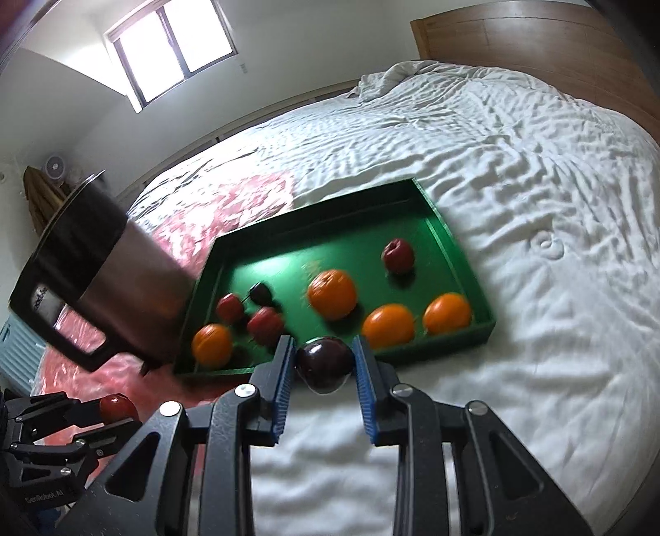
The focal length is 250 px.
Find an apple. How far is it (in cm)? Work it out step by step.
Pixel: (397, 255)
Opposite edges: (390, 241), (406, 272)
Apparent size = √((406 − 390)² + (272 − 241)²) = 35 px
Physical size ≈ 3.4 cm
Distance = focal length × physical size ÷ apparent size = 250 × 3.4 ÷ 35 = 24.3 cm
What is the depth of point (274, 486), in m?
0.126
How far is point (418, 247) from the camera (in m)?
0.263
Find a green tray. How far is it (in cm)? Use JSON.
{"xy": [345, 231], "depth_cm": 32.0}
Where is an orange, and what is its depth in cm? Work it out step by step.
Pixel: (331, 292)
Opposite edges: (316, 276), (351, 311)
Apparent size = √((351 − 316)² + (311 − 276)²) = 49 px
Physical size ≈ 4.4 cm
Distance = focal length × physical size ÷ apparent size = 250 × 4.4 ÷ 49 = 22.4 cm
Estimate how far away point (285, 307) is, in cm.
26.6
